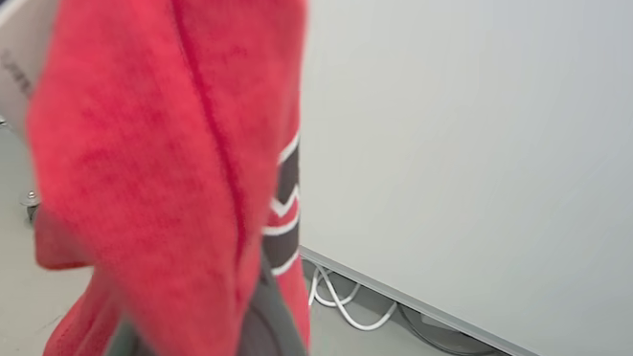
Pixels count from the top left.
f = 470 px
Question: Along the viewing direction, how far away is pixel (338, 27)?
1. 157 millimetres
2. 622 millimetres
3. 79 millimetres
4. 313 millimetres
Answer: 2. 622 millimetres

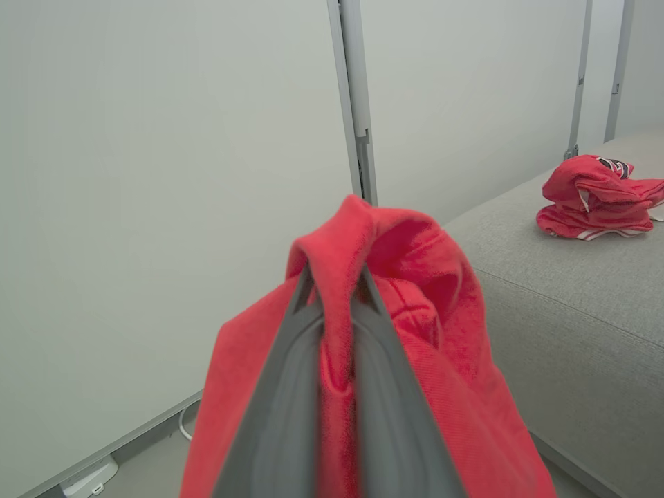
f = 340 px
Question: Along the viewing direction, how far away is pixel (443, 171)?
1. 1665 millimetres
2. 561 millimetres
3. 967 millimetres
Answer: 3. 967 millimetres

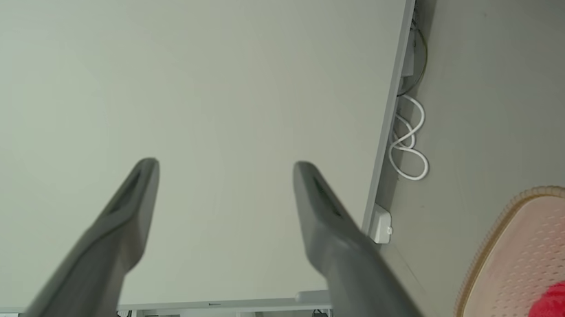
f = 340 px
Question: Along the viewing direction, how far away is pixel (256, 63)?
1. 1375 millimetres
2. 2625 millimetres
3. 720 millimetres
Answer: 3. 720 millimetres

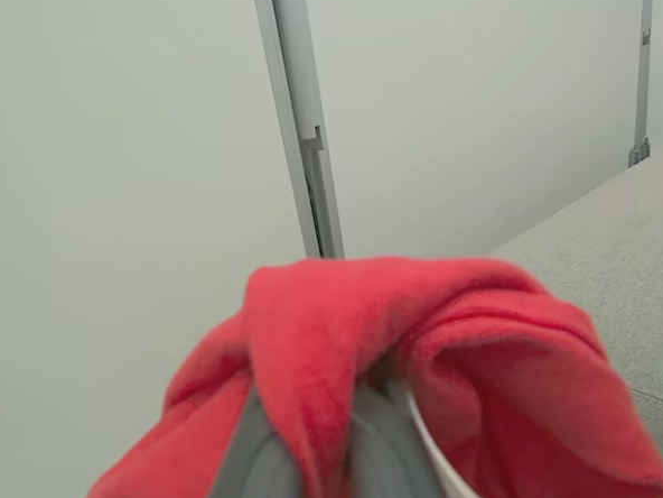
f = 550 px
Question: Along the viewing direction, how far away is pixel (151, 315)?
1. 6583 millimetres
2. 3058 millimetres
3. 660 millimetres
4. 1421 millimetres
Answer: 3. 660 millimetres

